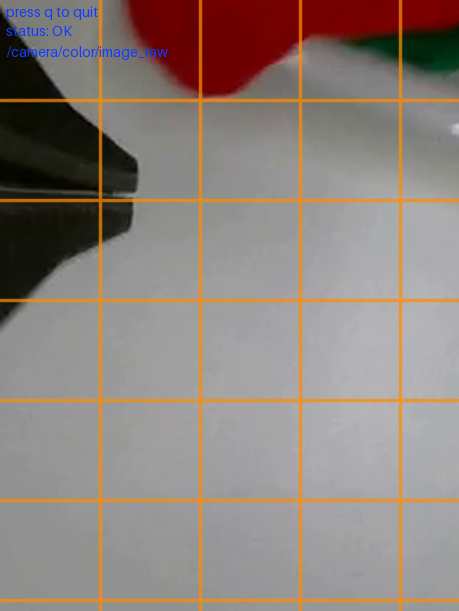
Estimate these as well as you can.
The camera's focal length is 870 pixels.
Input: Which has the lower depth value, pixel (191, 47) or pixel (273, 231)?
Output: Pixel (191, 47).
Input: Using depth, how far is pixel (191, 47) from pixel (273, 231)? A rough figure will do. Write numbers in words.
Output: Twelve centimetres.
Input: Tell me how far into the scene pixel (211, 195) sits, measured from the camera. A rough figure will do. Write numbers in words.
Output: Thirty-seven centimetres.
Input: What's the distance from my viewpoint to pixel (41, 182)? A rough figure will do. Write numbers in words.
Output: Ten centimetres.
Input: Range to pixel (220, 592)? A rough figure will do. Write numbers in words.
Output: Thirty-nine centimetres.
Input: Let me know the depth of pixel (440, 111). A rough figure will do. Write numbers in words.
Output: Thirty-three centimetres.
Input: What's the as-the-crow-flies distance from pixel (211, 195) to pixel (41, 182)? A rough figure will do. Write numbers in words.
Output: Twenty-seven centimetres.
